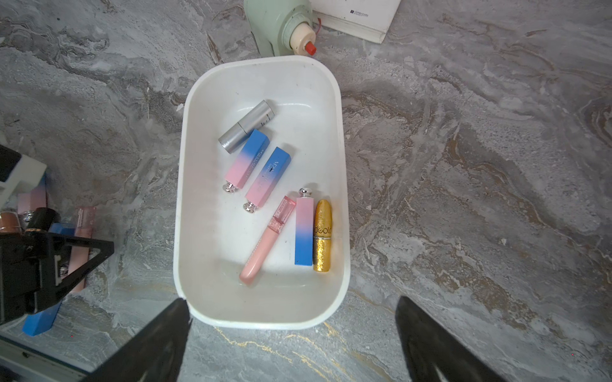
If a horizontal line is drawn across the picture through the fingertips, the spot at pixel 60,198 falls above it.
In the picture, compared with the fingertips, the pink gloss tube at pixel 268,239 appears higher.
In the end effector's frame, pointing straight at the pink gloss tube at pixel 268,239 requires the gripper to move down.
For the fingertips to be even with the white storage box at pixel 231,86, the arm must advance 21.6 cm.
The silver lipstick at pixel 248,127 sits 21.9 cm from the gripper's fingertips.
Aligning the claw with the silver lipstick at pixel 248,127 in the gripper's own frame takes 6.1 cm to the left and 3.2 cm up.
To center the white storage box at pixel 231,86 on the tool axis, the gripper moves 7.8 cm to the left and 7.6 cm up.
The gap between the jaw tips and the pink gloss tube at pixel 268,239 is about 15.7 cm.
